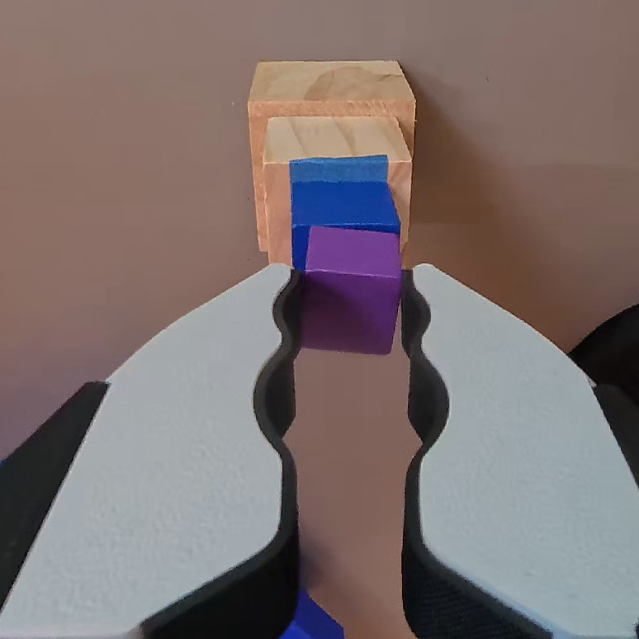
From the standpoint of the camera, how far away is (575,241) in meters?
0.283

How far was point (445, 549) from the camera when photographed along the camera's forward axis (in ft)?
0.233

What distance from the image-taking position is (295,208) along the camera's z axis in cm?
15.6

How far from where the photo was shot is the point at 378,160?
0.558 feet

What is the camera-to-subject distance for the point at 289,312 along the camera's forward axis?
122 mm
